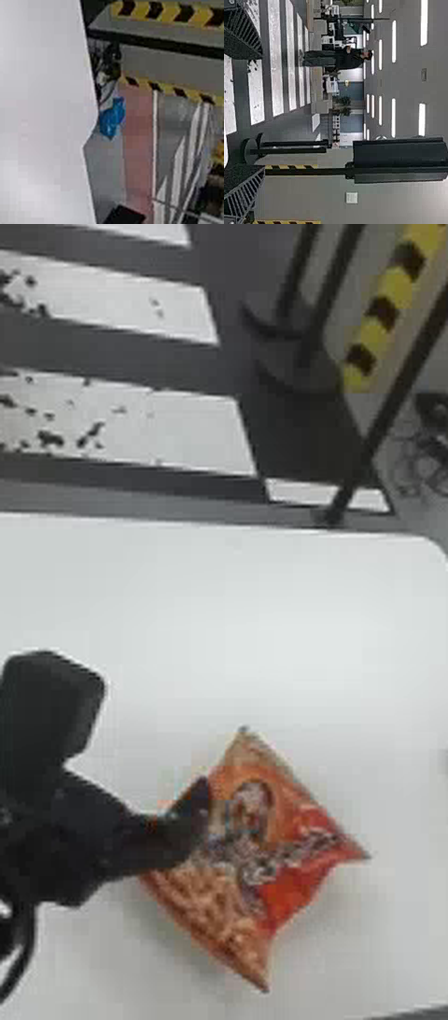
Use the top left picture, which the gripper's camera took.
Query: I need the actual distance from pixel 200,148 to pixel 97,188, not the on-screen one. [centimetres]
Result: 556.5 cm
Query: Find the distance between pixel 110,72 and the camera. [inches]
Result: 105.2 in
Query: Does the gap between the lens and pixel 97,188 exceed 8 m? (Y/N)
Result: N
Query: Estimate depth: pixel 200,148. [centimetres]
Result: 848.3 cm
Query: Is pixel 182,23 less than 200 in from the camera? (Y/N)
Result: Y
